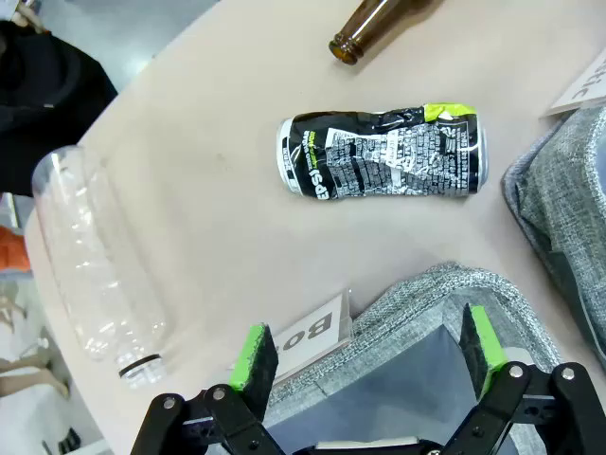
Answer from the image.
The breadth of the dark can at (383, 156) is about 5.6 centimeters.
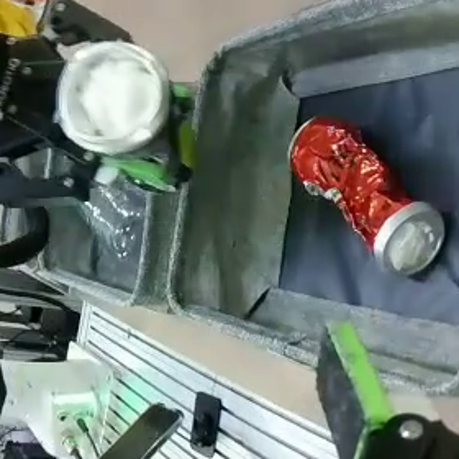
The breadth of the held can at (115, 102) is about 5.6 centimeters.
